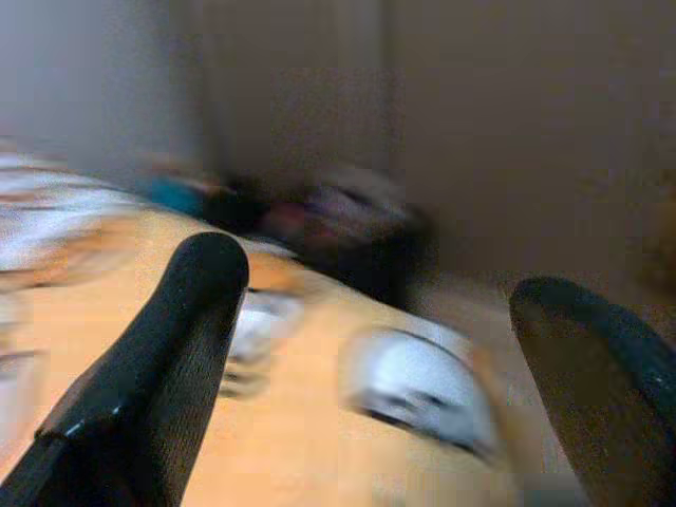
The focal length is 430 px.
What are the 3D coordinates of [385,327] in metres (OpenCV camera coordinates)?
(0.034, 0.058, 0.354)

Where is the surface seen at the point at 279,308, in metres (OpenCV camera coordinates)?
(-0.054, 0.044, 0.373)

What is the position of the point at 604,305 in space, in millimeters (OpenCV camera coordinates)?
(47, 9, 79)

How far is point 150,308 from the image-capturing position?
0.07m

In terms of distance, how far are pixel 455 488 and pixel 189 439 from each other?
24.3 cm

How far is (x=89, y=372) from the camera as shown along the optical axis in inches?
2.44

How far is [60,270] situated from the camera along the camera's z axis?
452 millimetres

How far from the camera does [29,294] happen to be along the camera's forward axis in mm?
425

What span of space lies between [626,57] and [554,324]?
3.006ft

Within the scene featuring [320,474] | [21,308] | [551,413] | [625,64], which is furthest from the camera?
[625,64]

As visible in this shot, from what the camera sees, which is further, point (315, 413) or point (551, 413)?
point (315, 413)

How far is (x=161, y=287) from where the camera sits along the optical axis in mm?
80

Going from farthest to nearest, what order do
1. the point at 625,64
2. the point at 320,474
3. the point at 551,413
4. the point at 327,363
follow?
1. the point at 625,64
2. the point at 327,363
3. the point at 320,474
4. the point at 551,413

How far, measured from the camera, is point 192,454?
0.08 metres

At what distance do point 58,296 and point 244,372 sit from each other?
0.743ft

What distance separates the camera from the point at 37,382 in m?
0.33

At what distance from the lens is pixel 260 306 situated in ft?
1.23

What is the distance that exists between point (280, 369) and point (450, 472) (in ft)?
0.44

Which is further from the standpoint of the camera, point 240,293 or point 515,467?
point 515,467

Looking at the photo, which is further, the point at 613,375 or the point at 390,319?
the point at 390,319

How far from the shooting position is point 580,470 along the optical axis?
78mm

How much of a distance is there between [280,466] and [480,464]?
0.13m

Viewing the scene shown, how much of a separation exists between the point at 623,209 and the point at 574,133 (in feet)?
0.62
